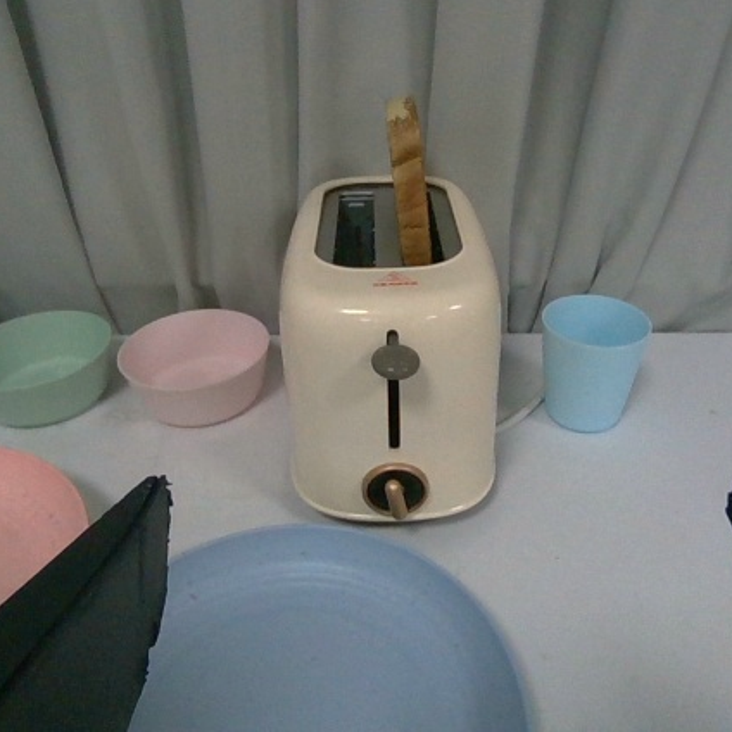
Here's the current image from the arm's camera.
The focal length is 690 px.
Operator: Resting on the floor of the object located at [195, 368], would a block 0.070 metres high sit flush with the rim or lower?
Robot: No
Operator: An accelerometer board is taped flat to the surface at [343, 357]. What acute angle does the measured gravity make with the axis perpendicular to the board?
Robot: Approx. 82 deg
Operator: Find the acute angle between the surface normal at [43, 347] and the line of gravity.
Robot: Approx. 64 deg
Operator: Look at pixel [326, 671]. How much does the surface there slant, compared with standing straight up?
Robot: Approx. 88 deg
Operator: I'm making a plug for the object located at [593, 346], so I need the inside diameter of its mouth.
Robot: Approx. 0.067 metres
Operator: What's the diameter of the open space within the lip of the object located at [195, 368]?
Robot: Approx. 0.108 metres
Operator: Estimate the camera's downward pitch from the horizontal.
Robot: Approx. 34 deg
